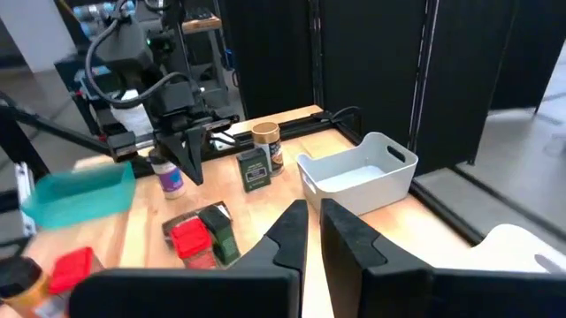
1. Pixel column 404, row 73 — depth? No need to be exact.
1.5 m
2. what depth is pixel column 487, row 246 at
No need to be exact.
0.4 m
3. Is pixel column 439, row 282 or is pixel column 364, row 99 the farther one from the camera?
pixel column 364, row 99
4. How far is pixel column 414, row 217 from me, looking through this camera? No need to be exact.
0.5 m
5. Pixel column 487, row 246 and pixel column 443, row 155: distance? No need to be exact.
1.7 m
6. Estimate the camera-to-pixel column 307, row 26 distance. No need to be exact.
1.3 m
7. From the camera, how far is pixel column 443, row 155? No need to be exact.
1.8 m
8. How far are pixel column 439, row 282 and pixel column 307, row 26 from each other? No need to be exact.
1.4 m
